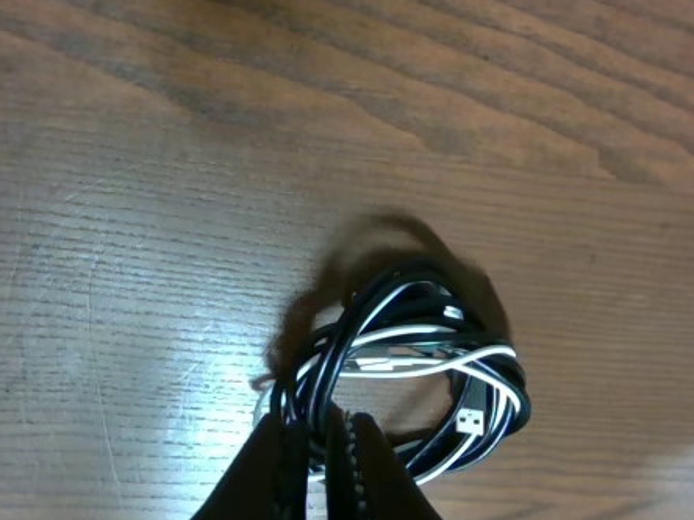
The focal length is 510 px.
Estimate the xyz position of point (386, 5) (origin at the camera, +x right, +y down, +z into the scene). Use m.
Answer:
(0.014, -0.089, 0.179)

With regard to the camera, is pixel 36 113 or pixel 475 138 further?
pixel 475 138

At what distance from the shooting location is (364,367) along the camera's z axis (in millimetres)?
209

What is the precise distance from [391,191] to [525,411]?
11.2 cm

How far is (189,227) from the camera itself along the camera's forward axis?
0.186 m

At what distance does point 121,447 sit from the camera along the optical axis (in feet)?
0.684

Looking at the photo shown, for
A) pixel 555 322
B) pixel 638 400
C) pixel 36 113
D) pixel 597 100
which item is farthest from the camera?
pixel 638 400

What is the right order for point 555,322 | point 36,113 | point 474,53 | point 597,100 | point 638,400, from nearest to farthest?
point 36,113 < point 474,53 < point 597,100 < point 555,322 < point 638,400

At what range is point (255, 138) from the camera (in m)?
0.182

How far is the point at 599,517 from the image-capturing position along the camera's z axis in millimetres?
306

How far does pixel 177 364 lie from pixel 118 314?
3.2 cm

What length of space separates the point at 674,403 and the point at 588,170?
0.155m

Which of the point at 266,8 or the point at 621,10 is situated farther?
the point at 621,10

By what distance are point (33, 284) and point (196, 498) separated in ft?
0.396

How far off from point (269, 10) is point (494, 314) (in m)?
0.158

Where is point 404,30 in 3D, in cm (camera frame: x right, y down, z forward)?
(2.0, -8.2, 18.3)

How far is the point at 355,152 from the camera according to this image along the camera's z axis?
193 millimetres

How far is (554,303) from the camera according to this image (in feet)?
0.796

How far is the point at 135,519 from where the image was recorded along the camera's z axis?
222 mm

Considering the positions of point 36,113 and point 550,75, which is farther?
point 550,75

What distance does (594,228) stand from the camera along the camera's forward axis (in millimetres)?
235

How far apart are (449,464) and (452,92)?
165mm

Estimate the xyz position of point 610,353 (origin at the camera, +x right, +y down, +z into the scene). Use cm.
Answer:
(13.3, 4.8, 26.3)
